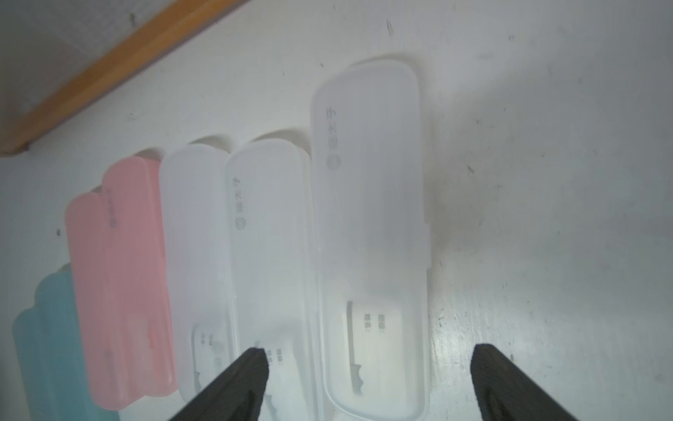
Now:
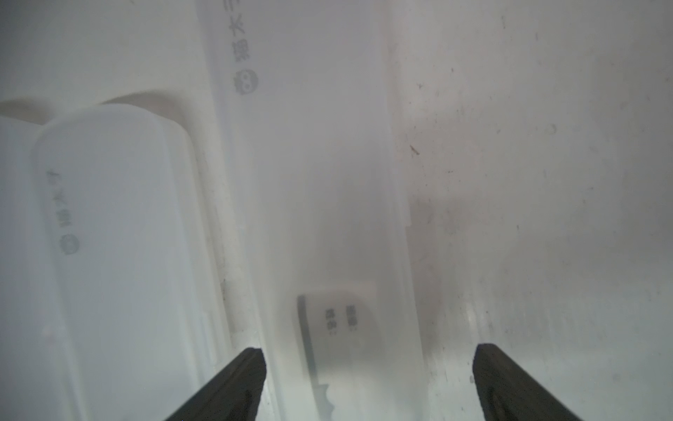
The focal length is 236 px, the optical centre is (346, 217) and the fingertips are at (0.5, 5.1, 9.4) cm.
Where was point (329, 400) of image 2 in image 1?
[360, 377]
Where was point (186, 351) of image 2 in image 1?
[299, 304]
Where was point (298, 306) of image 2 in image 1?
[347, 308]
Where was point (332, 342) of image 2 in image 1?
[367, 337]
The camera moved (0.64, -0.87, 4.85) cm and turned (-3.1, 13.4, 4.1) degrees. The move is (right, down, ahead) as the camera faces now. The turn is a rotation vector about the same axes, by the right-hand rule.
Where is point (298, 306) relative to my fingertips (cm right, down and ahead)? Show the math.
In image 1: (347, 308)
Lens distortion: small
Corrected for the turn = (347, 308) rotated by (3.1, -13.4, -4.1) degrees = (298, 297)
Disparity in y = 297 - 306 = -9 px, too small to triangulate
Depth ≈ 11.9 cm
Right of the camera ≈ -2.4 cm
Down from the camera ≈ 4.2 cm
Offset = (right, down, depth) - fingertips = (-2.4, 4.2, 11.9) - (0.5, 5.1, 9.4) = (-2.9, -0.9, 2.5) cm
Is that point where the fingertips would close? no
